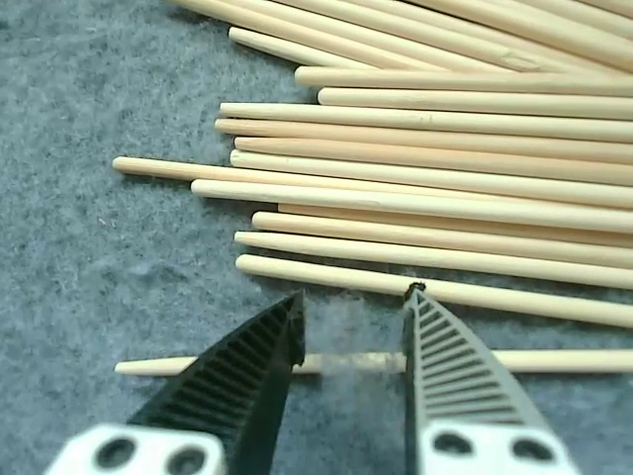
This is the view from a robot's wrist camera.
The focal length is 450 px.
* **the lone chopstick at pixel (x=555, y=361) observed depth:** 12 cm
* **camera-to-spot at pixel (x=547, y=199) distance:** 12 cm
* **the spot at pixel (x=359, y=200) distance to camera:** 13 cm
* **the spot at pixel (x=583, y=329) or the spot at pixel (x=55, y=375) farther away:** the spot at pixel (x=55, y=375)
* **range to the spot at pixel (x=92, y=44):** 17 cm
* **estimated 3D distance, the lone chopstick at pixel (x=555, y=361) to the spot at pixel (x=359, y=200):** 7 cm
* **sensor-to-spot at pixel (x=34, y=169) distance:** 17 cm
* **range to the spot at pixel (x=486, y=130):** 13 cm
